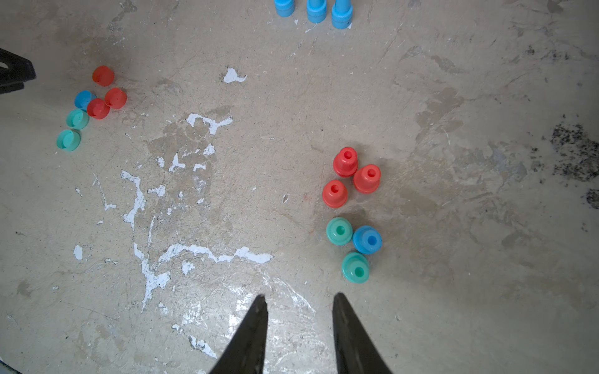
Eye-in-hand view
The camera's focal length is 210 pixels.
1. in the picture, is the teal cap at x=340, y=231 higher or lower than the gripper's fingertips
higher
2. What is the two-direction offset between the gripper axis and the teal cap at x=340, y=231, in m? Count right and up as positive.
[+0.037, -0.031]
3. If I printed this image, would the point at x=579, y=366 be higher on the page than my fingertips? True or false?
false
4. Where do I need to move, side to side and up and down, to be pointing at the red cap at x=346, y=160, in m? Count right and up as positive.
[+0.044, +0.019]
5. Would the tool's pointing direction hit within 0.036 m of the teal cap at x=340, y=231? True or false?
false
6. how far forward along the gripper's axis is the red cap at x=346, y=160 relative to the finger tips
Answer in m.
0.128
